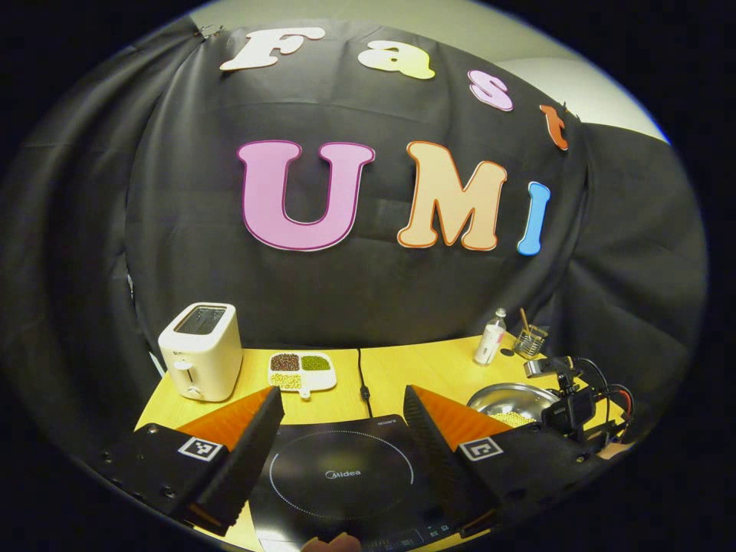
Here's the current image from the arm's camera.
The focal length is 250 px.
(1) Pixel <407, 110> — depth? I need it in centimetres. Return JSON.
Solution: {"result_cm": 48.5}
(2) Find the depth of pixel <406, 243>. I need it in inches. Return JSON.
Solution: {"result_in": 23.3}
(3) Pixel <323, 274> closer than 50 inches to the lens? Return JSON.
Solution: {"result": true}
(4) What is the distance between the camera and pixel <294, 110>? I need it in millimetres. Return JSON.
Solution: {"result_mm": 428}
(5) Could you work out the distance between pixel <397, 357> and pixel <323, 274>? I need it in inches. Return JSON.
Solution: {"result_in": 12.6}
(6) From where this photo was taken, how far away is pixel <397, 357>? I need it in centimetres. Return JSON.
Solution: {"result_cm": 62.7}
